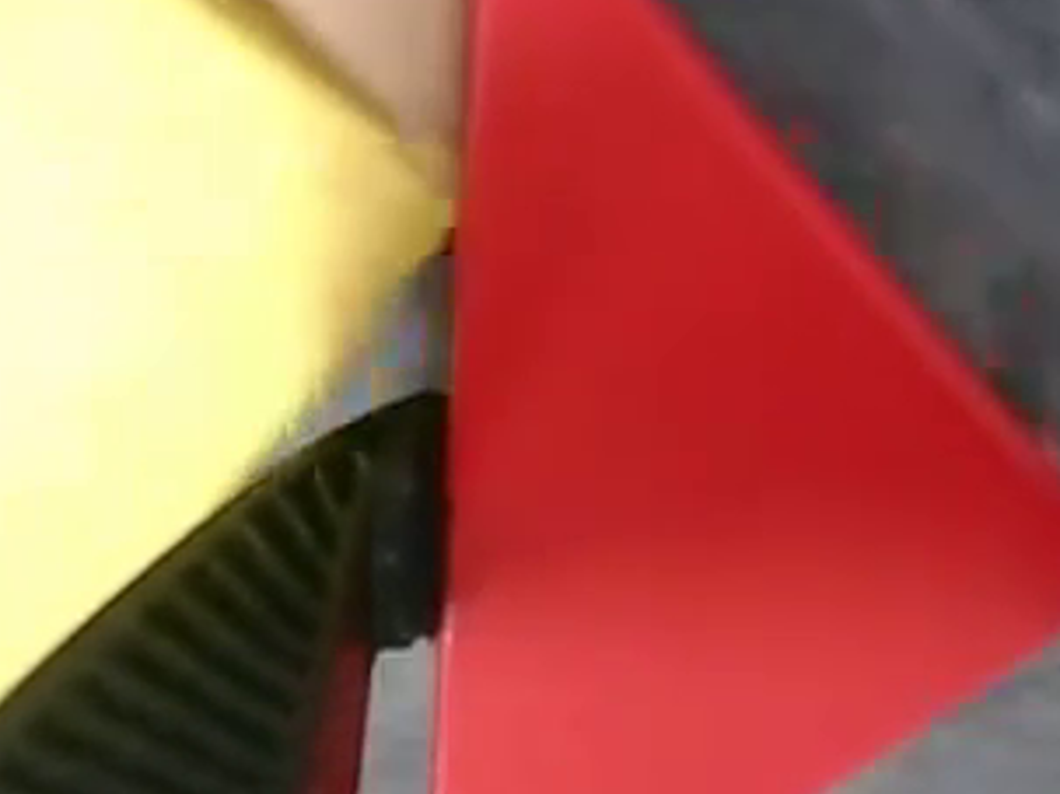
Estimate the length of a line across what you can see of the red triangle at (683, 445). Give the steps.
Physical size ≈ 4.3 cm
Edge pixels: (452, 436), (1053, 461)
Size in the image = √((1053 - 452)² + (461 - 436)²) = 602 px
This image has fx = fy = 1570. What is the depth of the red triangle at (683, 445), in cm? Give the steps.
Distance = focal length × physical size / size in the image = 1570 × 4.3 / 602 = 11.2 cm
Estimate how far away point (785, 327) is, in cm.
10.8
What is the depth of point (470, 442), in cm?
11.3
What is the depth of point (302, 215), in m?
0.11
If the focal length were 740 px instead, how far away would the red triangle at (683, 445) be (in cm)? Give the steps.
Distance = focal length × physical size / size in the image = 740 × 4.3 / 602 = 5.3 cm
